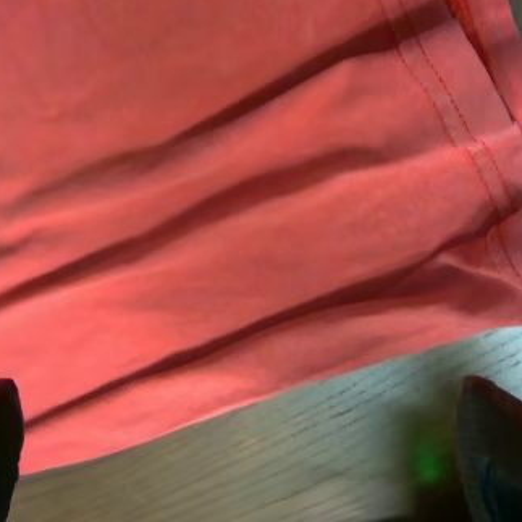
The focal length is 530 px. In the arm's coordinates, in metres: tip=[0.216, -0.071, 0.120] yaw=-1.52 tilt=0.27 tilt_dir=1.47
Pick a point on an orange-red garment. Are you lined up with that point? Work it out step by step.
Orange-red garment: at (144, 175)
Going straight down, the gripper lands at: (324, 194)
Error right in the picture ≈ -0.080 m
Error up in the picture ≈ 0.001 m
Picture right, in the arm's axes = (cos(yaw), sin(yaw)) = (cos(-1.52), sin(-1.52)) = (0.051, -0.999)
Picture up, in the arm's axes = (-sin(yaw), cos(yaw)) = (0.999, 0.051)
Move = error right × picture right + error up × picture up = -0.080 × (0.051, -0.999) + 0.001 × (0.999, 0.051) = (-0.003, 0.080) m
Target = tip + move = (0.216, -0.071) + (-0.003, 0.080) = (0.213, 0.009) m
Length of the move = √((-0.003)² + 0.080²) = 0.080 m
Lined up (within 0.02 m)? 0.080 ≥ 0.02, so no
